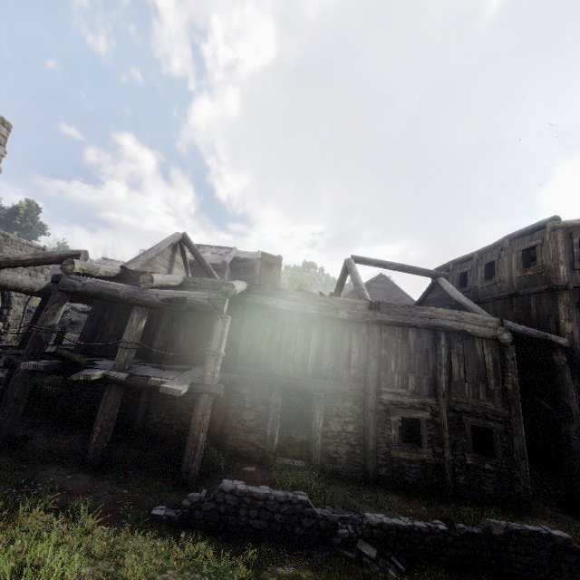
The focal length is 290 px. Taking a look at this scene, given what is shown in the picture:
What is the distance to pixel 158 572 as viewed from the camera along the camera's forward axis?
4312mm

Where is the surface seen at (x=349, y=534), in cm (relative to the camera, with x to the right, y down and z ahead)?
(116, 476, 565)

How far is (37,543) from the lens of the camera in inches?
173

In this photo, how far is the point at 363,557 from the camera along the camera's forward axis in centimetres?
536

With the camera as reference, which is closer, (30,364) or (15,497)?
(15,497)

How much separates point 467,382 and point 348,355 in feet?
13.4

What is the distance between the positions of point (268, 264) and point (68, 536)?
28.7 meters

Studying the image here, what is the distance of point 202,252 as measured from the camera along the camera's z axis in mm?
27062

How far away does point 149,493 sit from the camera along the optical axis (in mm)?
6336

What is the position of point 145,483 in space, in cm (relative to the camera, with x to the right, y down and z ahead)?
(-335, 449, 673)

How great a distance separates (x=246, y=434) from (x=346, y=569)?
4942 mm

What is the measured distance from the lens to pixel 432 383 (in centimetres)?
985

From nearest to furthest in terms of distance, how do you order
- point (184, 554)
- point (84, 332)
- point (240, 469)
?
point (184, 554) < point (240, 469) < point (84, 332)

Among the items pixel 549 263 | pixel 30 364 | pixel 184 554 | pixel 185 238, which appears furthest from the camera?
pixel 185 238

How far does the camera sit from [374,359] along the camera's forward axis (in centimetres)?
978

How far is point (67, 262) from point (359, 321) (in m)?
9.03

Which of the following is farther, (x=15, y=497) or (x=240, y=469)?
(x=240, y=469)

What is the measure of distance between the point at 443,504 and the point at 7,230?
247 ft

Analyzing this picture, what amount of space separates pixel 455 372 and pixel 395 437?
3.01 m

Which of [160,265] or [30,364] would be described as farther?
[160,265]

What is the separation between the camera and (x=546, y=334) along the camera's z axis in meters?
10.3

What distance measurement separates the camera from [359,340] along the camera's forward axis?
33.0 ft

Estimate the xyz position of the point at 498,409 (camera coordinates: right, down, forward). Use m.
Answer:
(6.96, 3.97, 9.66)
